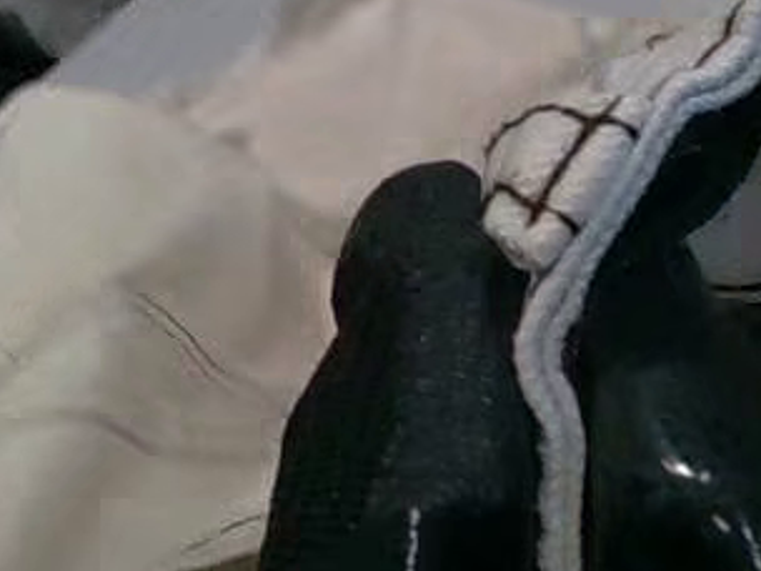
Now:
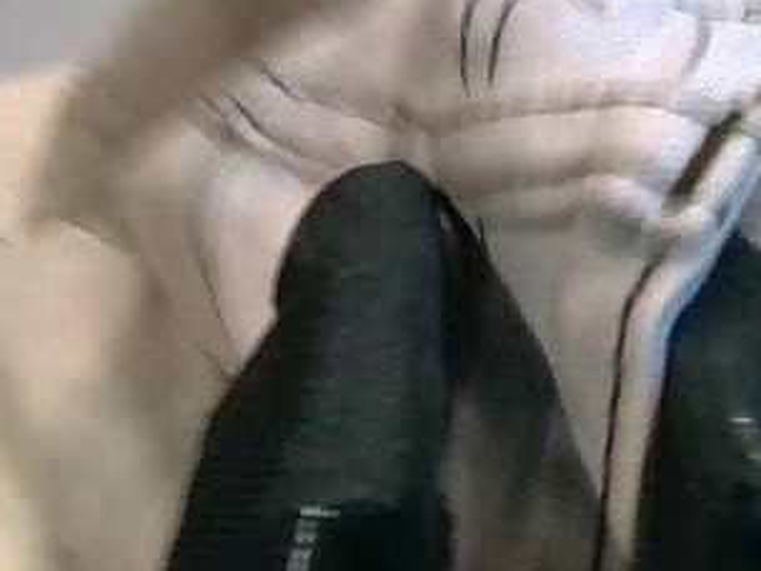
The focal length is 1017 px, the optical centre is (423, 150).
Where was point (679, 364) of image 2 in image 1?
on the gripper
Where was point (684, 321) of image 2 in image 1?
on the gripper
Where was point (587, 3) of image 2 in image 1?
moved
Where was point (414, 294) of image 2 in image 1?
on the gripper
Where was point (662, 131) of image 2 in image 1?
moved
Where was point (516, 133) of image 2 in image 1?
moved
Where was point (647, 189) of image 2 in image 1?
moved
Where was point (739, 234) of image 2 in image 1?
on the gripper
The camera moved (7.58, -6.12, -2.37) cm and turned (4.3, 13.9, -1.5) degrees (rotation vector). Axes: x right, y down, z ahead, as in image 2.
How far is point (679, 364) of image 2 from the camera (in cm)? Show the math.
Match in image 1: it moves with the camera, so can't triangulate
Estimated depth: about 6.2 cm
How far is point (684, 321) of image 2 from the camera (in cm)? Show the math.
Match in image 1: it moves with the camera, so can't triangulate
Estimated depth: about 6.4 cm
